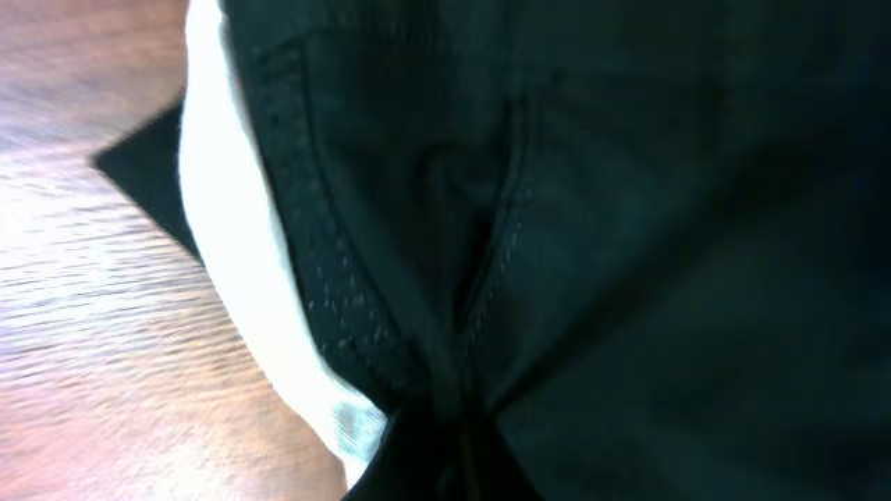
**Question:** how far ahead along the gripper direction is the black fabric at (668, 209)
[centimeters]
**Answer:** 6.4 cm

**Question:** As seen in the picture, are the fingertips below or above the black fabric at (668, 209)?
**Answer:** below

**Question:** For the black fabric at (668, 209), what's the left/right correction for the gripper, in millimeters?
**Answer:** right: 72 mm

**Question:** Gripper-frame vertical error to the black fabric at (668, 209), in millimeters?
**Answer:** up: 23 mm

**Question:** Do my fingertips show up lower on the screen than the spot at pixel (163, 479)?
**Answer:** no

